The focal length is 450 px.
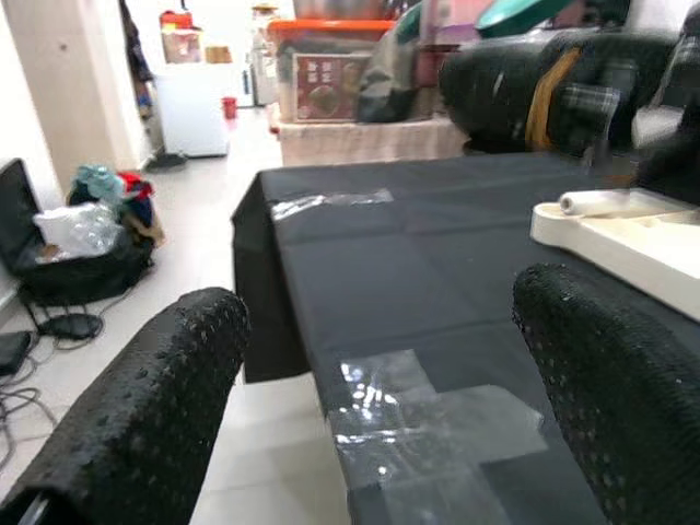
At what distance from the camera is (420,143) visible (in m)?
1.195

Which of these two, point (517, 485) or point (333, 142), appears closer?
point (517, 485)

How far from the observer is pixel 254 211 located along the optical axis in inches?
27.76

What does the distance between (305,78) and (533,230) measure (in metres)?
0.816

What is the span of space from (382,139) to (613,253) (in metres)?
0.841

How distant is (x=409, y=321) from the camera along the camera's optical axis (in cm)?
34.7

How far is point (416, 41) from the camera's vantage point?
3.710 ft

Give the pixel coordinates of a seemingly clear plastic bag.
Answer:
(436,420)

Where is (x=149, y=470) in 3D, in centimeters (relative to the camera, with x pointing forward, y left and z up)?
(6.1, 2.8, -2.9)

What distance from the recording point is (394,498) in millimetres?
212

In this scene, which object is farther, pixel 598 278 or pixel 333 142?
pixel 333 142

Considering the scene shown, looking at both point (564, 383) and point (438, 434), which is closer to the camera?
point (564, 383)

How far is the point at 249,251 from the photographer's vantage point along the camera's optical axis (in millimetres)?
757

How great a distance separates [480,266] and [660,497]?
1.250 ft

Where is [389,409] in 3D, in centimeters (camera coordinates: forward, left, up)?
(26.3, -2.2, -8.8)

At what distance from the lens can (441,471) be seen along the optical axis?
225 millimetres

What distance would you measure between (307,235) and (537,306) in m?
0.415

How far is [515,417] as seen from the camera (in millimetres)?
259
